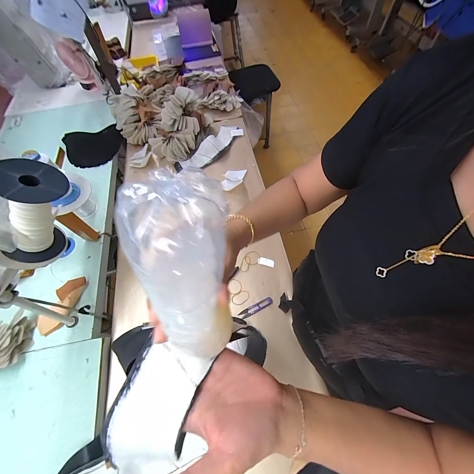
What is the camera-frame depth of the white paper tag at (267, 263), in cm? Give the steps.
Edge pixels: (257, 259), (274, 264)
True size across the line of sight ≈ 5.3 cm
Size in pixels = √((274 - 257)² + (264 - 259)²) = 18 px
Focal length ≈ 230 px
Depth = focal length · true size / size in pixels = 230 · 5.3 / 18 = 67.7 cm
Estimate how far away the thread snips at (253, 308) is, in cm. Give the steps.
Edge pixels: (240, 317), (272, 298)
True size across the line of sight ≈ 10.2 cm
Size in pixels = √((272 - 240)² + (317 - 298)²) = 37 px
Depth = focal length · true size / size in pixels = 230 · 10.2 / 37 = 63.4 cm
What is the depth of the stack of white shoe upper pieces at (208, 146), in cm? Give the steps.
Edge pixels: (178, 172), (231, 126)
True size across the line of sight ≈ 28.3 cm
Size in pixels = √((231 - 178)² + (172 - 126)²) = 70 px
Depth = focal length · true size / size in pixels = 230 · 28.3 / 70 = 93.0 cm
